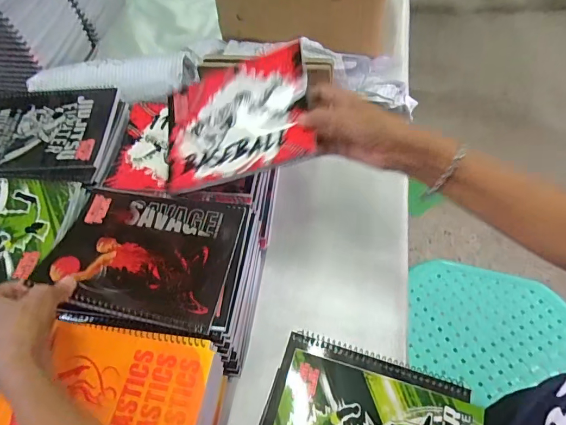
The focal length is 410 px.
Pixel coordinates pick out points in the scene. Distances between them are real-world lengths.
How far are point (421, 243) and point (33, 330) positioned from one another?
1.258 meters

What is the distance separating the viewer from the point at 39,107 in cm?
59.7

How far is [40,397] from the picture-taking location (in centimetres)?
27.1

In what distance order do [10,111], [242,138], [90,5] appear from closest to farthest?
[242,138] → [10,111] → [90,5]

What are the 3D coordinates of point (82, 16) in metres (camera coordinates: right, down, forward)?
(-0.371, -0.363, 0.765)

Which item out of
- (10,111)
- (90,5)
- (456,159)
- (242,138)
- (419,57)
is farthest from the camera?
(419,57)

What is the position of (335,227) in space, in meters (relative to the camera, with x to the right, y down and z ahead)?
(0.074, 0.022, 0.574)

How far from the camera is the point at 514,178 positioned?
14.38 inches

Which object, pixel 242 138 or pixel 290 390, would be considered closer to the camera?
pixel 290 390

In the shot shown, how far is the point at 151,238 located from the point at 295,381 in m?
0.222

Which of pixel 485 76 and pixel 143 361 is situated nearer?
pixel 143 361

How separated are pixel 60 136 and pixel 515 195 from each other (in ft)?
1.842

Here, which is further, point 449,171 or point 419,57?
point 419,57

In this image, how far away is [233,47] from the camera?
2.262ft

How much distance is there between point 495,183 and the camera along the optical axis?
37.0cm

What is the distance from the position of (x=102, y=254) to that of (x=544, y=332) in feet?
2.324

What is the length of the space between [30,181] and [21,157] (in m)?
0.061

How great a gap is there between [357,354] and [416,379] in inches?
2.56

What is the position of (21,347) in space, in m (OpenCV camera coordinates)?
(-0.194, 0.100, 0.306)

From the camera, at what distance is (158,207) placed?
48.8cm

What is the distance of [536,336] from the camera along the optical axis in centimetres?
69.9

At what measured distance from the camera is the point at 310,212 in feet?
1.925

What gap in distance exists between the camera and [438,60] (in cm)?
161.9
